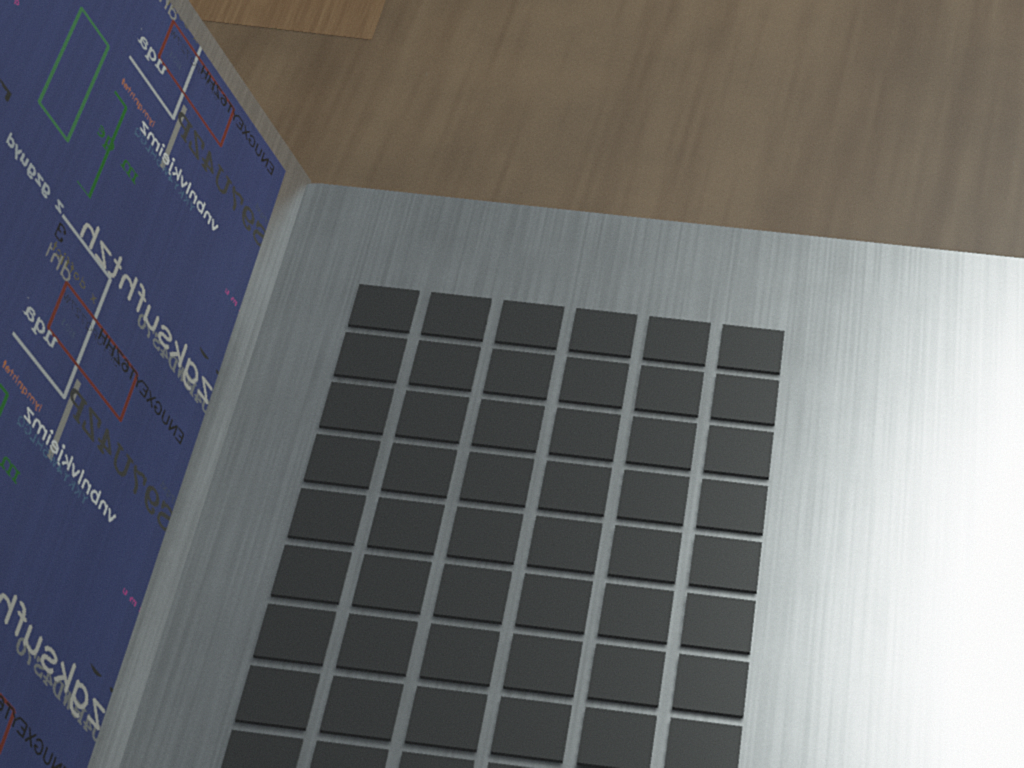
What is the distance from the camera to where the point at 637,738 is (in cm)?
59.5

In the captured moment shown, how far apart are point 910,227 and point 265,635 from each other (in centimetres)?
23.5

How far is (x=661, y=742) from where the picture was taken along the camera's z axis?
1.952 ft

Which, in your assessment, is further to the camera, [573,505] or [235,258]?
[235,258]

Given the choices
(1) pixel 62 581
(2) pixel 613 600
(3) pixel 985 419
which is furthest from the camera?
(3) pixel 985 419

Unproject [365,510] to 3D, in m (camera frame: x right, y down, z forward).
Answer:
(-0.035, 0.030, 0.646)

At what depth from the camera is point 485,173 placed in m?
0.760

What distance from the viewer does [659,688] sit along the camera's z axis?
1.986ft

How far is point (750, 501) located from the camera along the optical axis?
649 millimetres

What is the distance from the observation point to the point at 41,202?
24.27 inches

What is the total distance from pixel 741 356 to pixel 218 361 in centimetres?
13.2

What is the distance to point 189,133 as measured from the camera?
2.248 feet

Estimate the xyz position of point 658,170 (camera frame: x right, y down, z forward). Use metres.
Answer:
(0.041, -0.060, 0.763)

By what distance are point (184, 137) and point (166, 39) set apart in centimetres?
2.6

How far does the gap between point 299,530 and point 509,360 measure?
0.078 m

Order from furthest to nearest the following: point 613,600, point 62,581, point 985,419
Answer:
point 985,419 → point 613,600 → point 62,581

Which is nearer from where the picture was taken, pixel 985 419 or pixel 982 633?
pixel 982 633

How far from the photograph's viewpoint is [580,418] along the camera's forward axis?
0.669 meters

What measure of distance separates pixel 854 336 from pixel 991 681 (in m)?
0.118

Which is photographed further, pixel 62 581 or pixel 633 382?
pixel 633 382

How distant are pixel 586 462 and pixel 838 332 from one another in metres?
0.082

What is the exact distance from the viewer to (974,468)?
660 mm

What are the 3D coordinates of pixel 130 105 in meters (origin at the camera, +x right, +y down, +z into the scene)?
(-0.094, -0.068, 0.663)
